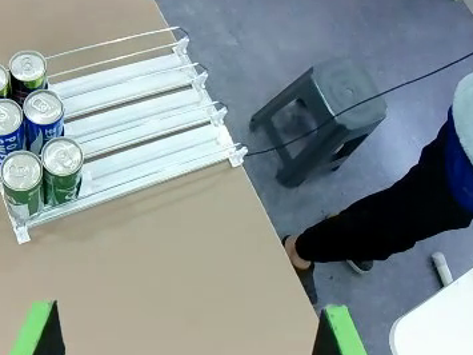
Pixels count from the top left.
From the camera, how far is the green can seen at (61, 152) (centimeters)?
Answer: 57.3 centimeters or so.
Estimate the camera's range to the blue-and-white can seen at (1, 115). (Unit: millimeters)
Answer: Around 570 millimeters.
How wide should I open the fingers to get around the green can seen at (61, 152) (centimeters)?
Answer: roughly 4.5 centimeters
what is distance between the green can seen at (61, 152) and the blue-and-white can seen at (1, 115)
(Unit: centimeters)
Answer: I get 9.2 centimeters.
